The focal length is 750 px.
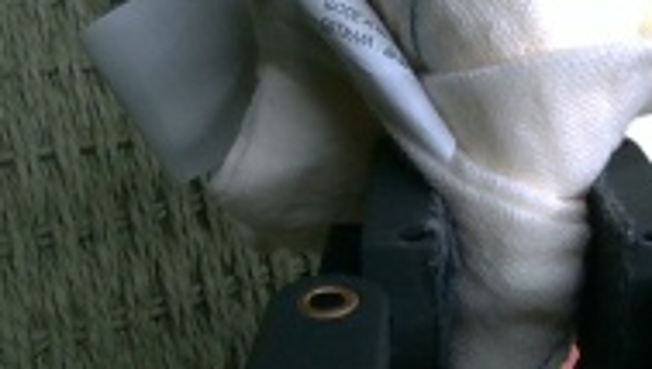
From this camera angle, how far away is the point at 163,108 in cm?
10.0

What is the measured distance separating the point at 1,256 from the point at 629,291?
18.0 centimetres

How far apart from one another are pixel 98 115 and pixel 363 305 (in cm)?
17.9

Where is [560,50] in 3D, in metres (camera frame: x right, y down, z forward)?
(0.024, -0.014, 0.075)

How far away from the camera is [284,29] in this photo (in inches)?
3.73

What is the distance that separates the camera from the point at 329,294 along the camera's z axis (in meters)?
0.073

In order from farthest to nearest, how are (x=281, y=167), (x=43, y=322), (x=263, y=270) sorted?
(x=263, y=270)
(x=43, y=322)
(x=281, y=167)

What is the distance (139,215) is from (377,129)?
142 millimetres

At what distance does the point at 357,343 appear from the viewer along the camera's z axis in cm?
6.5

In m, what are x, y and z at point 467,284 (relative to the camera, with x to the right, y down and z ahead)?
(0.017, 0.012, 0.088)

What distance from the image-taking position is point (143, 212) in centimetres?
22.6

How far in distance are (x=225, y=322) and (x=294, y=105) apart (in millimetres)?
136

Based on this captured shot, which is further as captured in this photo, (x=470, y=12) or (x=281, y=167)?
(x=281, y=167)

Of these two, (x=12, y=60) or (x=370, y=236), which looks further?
(x=12, y=60)

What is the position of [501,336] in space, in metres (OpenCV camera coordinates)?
(0.021, 0.018, 0.089)

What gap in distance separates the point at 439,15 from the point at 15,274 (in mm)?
168

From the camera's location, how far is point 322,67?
0.095m

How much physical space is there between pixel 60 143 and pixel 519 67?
178 millimetres

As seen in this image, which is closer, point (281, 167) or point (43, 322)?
point (281, 167)

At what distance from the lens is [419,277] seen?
76mm

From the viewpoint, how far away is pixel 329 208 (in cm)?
10.1

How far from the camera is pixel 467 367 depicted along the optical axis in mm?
90

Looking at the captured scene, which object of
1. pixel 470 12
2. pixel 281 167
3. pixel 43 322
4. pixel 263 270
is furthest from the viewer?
pixel 263 270
